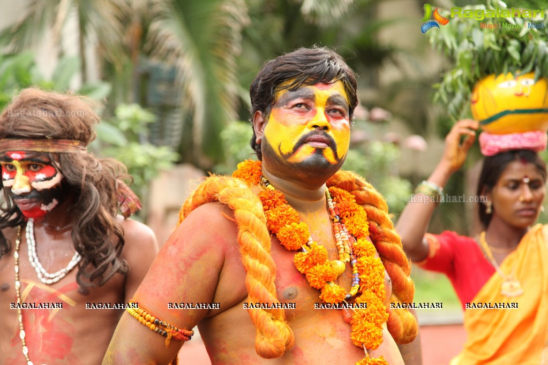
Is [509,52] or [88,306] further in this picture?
[509,52]

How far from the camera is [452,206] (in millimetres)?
13766

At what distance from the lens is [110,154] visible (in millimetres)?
8242

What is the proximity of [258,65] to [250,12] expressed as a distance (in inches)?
45.1

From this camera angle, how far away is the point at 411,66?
14695mm

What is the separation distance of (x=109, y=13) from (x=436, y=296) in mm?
7535

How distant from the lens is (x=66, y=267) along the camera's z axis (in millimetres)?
3432

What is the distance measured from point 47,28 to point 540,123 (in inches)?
266

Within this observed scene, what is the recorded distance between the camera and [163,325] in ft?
8.07

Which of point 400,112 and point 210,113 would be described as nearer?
point 210,113

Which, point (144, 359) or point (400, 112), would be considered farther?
point (400, 112)

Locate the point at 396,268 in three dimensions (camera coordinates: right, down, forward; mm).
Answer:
(557, 392, 3021)

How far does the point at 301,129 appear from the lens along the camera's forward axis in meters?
2.72

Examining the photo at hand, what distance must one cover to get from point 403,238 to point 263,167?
180cm

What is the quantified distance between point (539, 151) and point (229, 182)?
2726mm

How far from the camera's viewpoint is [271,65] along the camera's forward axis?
9.39 ft

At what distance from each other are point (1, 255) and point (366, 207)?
193 centimetres

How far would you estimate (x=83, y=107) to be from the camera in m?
3.69

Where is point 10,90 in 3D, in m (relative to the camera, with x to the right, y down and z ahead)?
(-2.49, -0.87, 6.27)

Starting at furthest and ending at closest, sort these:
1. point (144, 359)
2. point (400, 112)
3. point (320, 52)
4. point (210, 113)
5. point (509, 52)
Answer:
point (400, 112), point (210, 113), point (509, 52), point (320, 52), point (144, 359)

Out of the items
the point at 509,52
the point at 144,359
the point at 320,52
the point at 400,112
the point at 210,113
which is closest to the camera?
the point at 144,359

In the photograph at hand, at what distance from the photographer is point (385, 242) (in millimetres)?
3047

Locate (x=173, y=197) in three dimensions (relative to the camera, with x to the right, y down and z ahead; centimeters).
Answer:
(-158, 23, 1038)
